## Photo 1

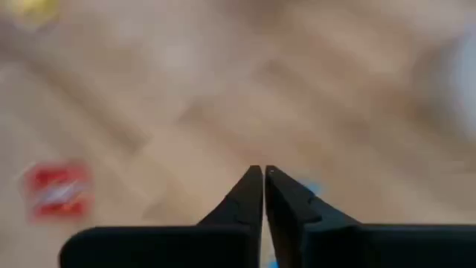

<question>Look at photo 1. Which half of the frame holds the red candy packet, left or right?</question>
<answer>Left.</answer>
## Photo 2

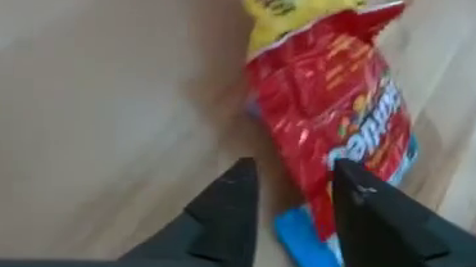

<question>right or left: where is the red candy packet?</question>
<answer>Right.</answer>
